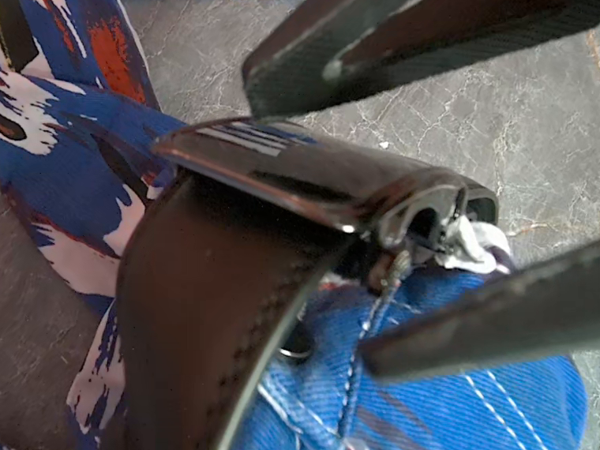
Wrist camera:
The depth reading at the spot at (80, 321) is 11 inches.
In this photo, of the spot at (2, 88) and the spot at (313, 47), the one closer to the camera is the spot at (313, 47).
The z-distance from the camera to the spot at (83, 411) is 11 inches.
